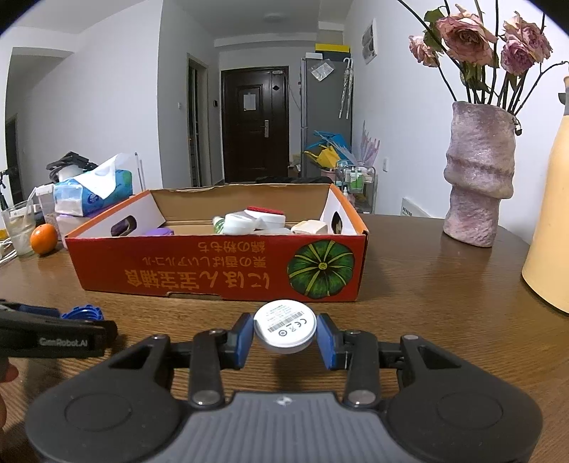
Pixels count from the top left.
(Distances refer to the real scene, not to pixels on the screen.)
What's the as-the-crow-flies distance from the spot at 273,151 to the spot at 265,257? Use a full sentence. The spot at 265,257 lies at a distance from the spot at 273,151 of about 458.2 centimetres.
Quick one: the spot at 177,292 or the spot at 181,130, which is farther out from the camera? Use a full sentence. Depth comparison of the spot at 181,130 and the spot at 177,292: the farther is the spot at 181,130.
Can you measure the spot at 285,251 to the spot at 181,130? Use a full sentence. The distance of the spot at 285,251 from the spot at 181,130 is about 328.8 centimetres.
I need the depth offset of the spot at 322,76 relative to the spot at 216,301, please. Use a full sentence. The spot at 322,76 is more remote from the camera than the spot at 216,301 by 211.6 centimetres.
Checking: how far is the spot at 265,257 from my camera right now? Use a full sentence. From the lens, the spot at 265,257 is about 22.9 centimetres away.
